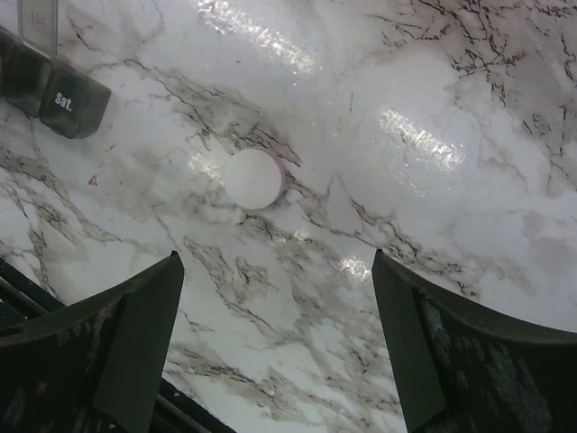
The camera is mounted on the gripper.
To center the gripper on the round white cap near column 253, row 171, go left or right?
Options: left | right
left

